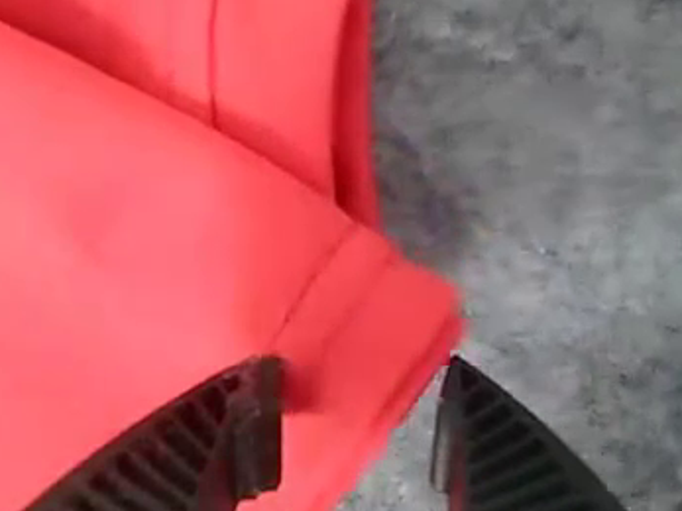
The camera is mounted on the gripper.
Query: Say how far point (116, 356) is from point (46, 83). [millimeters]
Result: Just about 44mm.
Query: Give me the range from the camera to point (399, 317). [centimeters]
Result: I'd say 13.3cm.
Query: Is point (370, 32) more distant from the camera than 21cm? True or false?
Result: False
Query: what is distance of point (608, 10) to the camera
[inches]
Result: That's 5.7in.
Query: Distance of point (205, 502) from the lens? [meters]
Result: 0.106m from the camera.
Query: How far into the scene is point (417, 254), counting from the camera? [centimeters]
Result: Maybe 15.9cm.
